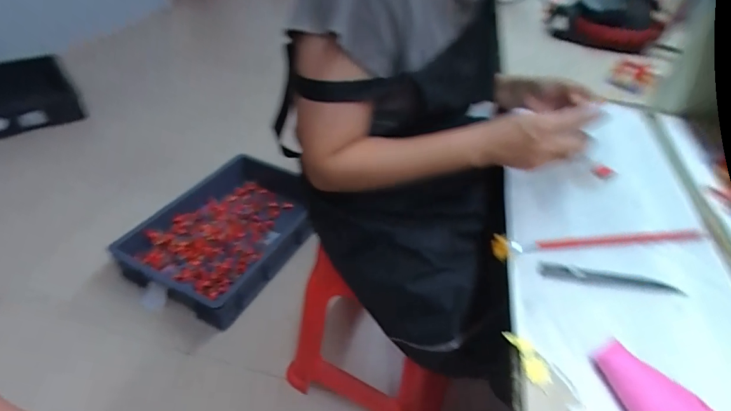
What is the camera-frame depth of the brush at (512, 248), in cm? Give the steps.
Edge pixels: (491, 244), (703, 238)
Actual size parallel to the image plane ≈ 23.3 cm
Apparent size = √((703 − 491)² + (244 − 238)²) = 212 px
Focal length ≈ 410 px
Distance from the camera = focal length × actual size ÷ apparent size = 410 × 23.3 ÷ 212 = 45.1 cm
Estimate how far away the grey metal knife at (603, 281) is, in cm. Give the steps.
Edge pixels: (537, 269), (684, 292)
Actual size parallel to the image plane ≈ 14.9 cm
Apparent size = √((684 − 537)² + (292 − 269)²) = 149 px
Distance from the camera = focal length × actual size ÷ apparent size = 410 × 14.9 ÷ 149 = 41.0 cm
